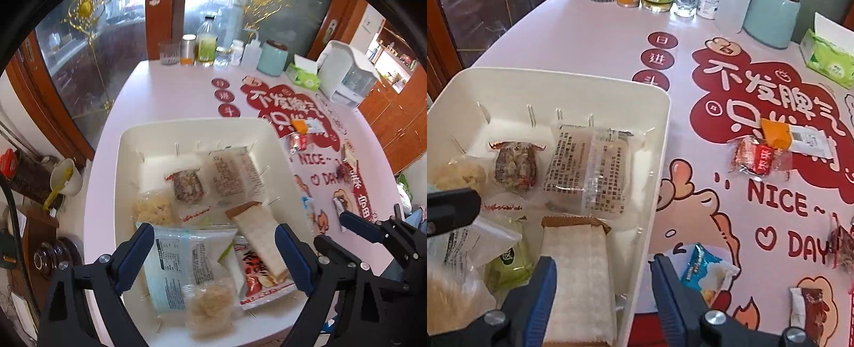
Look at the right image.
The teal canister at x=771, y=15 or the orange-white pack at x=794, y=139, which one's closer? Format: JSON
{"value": "orange-white pack"}

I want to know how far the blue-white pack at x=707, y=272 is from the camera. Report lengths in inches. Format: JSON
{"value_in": 9.4}

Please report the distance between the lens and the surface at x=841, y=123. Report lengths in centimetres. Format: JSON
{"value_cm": 42.5}

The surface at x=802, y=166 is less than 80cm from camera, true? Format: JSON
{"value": true}

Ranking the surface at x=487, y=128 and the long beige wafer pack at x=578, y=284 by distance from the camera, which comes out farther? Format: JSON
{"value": "surface at x=487, y=128"}

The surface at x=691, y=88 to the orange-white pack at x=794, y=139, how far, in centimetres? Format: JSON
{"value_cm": 16.8}

